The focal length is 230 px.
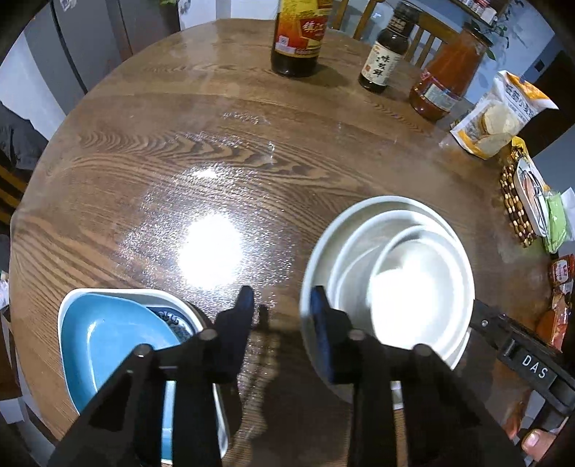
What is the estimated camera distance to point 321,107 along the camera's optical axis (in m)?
0.235

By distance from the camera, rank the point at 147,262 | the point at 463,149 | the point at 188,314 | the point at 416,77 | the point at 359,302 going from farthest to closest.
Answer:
the point at 416,77
the point at 463,149
the point at 147,262
the point at 188,314
the point at 359,302

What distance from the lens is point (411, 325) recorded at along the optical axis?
118 millimetres

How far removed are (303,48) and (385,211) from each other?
22.6 centimetres

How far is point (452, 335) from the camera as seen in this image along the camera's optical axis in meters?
0.101

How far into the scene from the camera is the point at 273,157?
20.1 centimetres

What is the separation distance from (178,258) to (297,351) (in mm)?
117

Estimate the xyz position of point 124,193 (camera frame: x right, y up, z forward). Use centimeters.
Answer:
(-15.5, 3.9, 17.0)

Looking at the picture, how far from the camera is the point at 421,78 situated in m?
0.225

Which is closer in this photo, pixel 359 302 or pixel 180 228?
pixel 359 302

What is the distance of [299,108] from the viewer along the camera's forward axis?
0.229 metres

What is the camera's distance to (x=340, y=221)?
0.407ft

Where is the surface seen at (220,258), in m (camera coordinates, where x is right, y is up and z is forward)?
(-0.052, -0.019, 0.166)

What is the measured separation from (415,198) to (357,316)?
0.172 meters

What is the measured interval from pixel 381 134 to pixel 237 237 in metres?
0.207

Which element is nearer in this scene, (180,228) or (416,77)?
(180,228)

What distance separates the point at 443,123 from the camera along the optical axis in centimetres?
28.2

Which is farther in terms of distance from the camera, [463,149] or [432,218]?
[463,149]

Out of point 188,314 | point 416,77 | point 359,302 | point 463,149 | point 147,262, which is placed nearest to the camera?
point 359,302

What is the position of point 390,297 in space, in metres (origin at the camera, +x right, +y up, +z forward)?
(0.064, -0.040, 0.126)

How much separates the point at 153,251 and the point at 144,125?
6.04 inches

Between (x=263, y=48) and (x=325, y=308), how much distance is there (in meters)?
0.387

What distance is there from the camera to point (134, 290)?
4.82 inches
